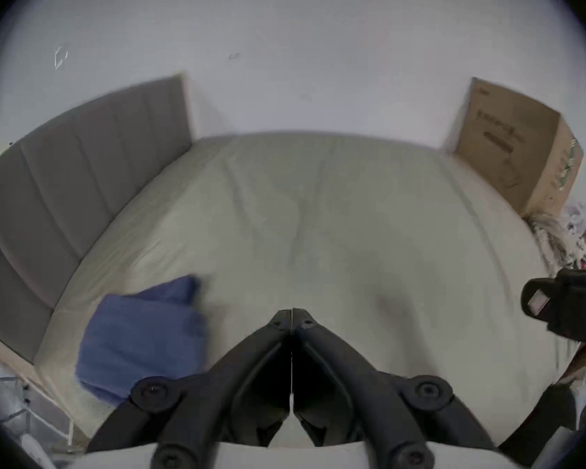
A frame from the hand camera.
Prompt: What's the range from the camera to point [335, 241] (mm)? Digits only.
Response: 362

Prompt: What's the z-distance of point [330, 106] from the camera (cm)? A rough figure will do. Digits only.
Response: 81

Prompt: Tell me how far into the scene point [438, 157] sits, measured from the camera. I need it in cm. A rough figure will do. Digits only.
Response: 75

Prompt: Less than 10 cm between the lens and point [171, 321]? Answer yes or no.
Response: No

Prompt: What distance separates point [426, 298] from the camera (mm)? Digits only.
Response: 271

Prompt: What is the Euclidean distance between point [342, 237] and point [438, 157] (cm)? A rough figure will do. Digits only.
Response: 82

